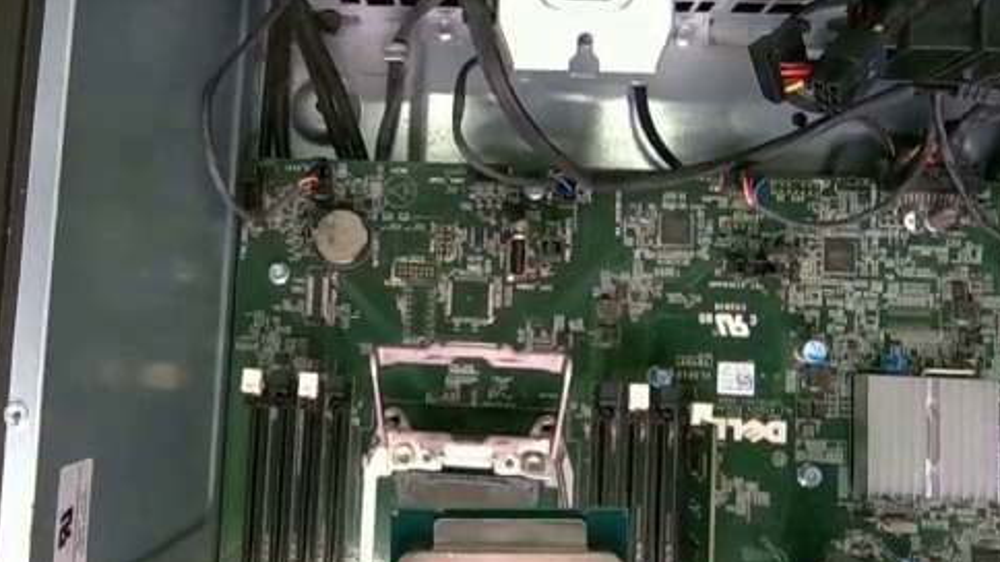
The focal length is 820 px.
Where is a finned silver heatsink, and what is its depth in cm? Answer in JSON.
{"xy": [924, 430], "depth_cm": 27.5}
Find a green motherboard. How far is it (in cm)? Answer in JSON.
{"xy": [751, 379], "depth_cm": 29.2}
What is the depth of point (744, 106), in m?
0.313
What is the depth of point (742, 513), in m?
0.288
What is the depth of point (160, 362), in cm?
24.5
